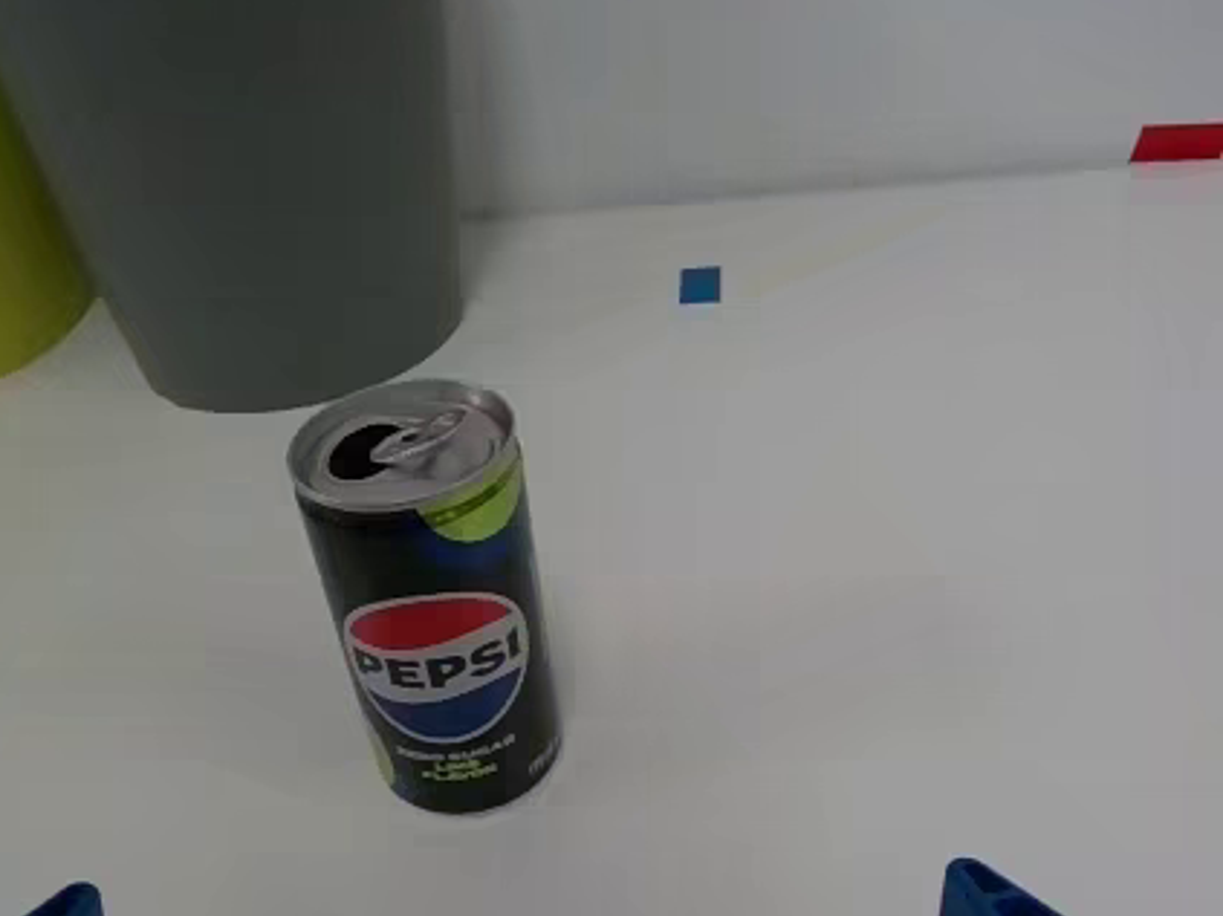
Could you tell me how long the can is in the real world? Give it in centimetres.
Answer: 11.3 centimetres
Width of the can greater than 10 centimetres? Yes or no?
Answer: no
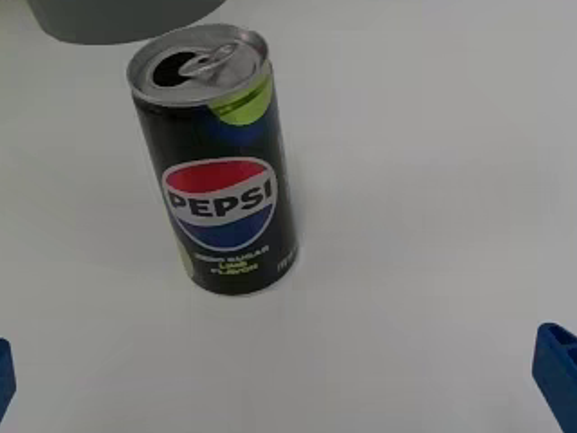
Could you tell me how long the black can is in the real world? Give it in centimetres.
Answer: 11.2 centimetres
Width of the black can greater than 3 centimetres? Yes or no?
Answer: yes
